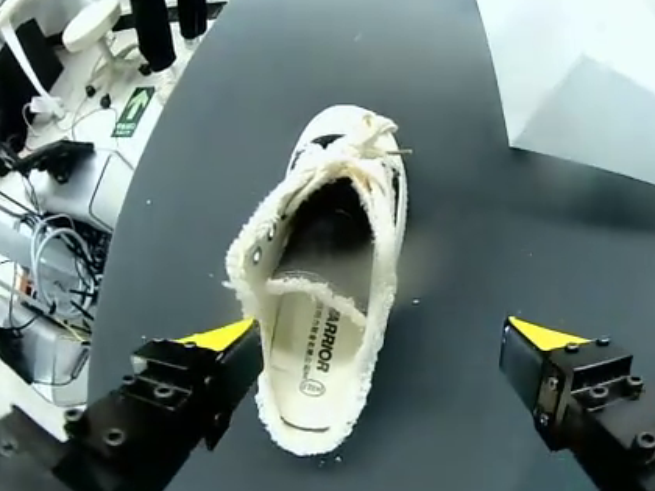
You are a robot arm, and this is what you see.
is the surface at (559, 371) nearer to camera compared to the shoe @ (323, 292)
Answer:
Yep.
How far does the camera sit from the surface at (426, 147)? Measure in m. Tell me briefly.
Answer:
Somewhere near 0.294 m.
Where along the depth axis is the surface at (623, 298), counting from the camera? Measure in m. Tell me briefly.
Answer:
0.242 m or so.
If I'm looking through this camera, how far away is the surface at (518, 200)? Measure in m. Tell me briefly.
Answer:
Somewhere near 0.278 m.
